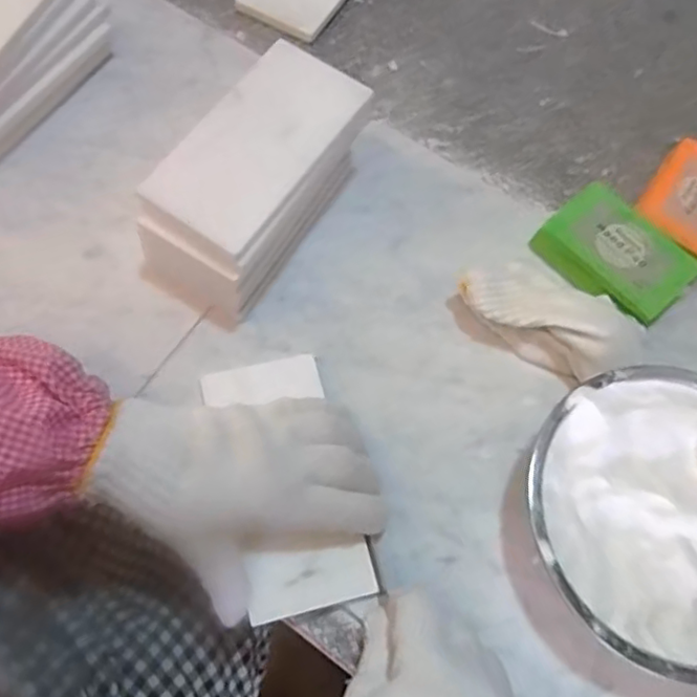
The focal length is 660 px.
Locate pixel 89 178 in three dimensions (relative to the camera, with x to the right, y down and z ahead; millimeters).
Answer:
(-191, -125, 466)

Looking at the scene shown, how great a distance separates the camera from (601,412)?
0.40m

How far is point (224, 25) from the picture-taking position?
549 millimetres

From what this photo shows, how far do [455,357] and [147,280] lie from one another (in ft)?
0.71

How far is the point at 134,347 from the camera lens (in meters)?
0.43

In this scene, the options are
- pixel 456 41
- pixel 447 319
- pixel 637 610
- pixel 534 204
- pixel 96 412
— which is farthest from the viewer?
pixel 456 41

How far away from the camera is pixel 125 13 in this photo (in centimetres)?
52.1

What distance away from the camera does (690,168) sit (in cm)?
51.3

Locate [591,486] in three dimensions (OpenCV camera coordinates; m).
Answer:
(0.135, 0.077, 0.390)

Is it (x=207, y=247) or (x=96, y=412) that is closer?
(x=96, y=412)

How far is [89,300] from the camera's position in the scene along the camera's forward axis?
43.4 cm

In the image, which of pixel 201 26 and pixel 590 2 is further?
pixel 590 2

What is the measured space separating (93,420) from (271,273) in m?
0.17

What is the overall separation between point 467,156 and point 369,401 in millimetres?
219

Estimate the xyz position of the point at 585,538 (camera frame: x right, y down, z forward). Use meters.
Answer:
(0.127, 0.103, 0.379)

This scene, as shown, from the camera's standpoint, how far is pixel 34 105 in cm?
46.2

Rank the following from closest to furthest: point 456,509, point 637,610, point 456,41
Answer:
point 637,610 → point 456,509 → point 456,41

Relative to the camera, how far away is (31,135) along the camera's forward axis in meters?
0.47

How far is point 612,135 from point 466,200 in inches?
5.78

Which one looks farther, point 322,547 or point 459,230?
point 459,230

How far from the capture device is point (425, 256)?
479 millimetres

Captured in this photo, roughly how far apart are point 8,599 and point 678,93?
0.64 m

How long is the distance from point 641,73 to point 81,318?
50.1cm
